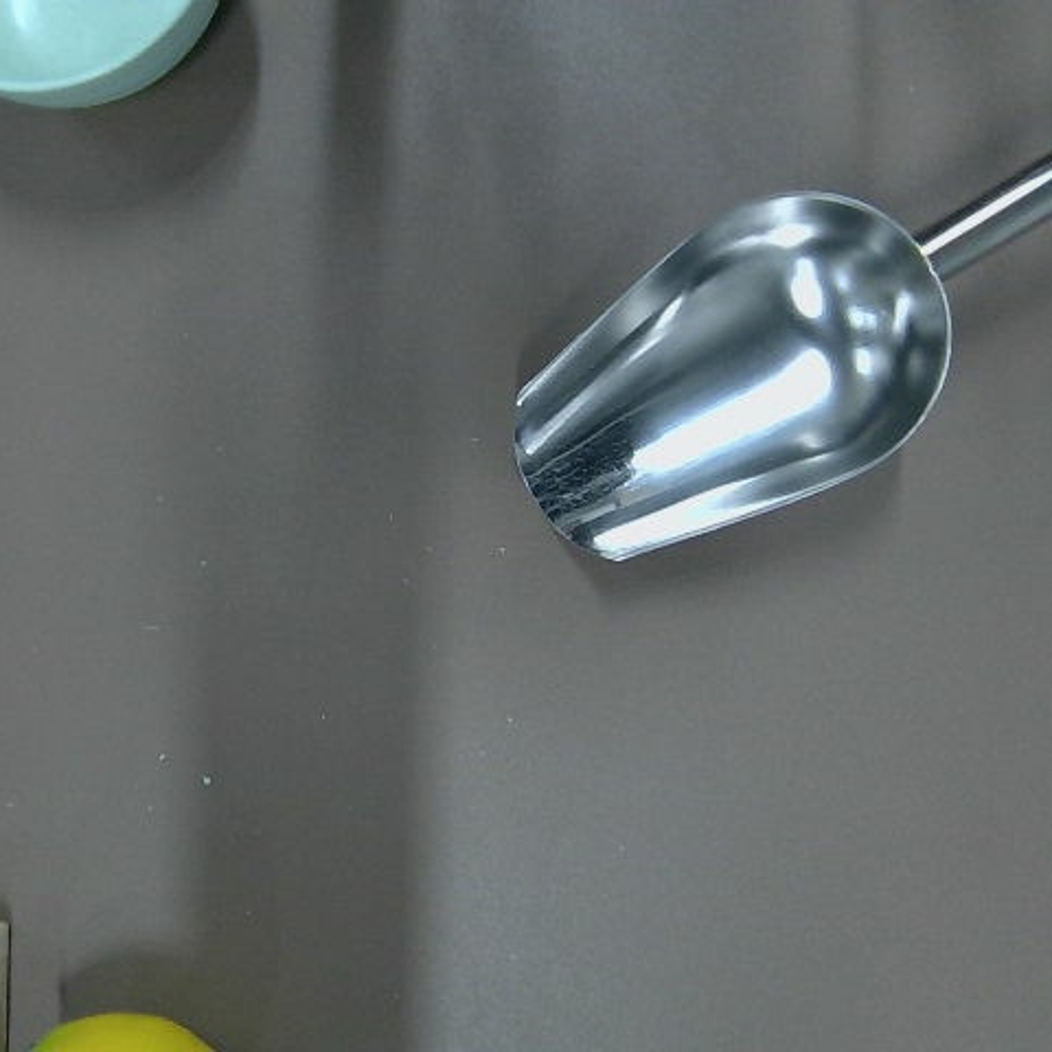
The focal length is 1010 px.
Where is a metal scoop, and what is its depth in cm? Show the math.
Pixel: (776, 356)
Opposite edges: (781, 197), (885, 456)
Size in pixels = √((885 - 781)² + (456 - 197)²) = 279 px
Real size ≈ 9.4 cm
Distance = focal length × real size / size in pixels = 1010 × 9.4 / 279 = 34.0 cm
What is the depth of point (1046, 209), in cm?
32.1
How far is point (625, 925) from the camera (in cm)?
37.2
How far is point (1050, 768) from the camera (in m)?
0.36
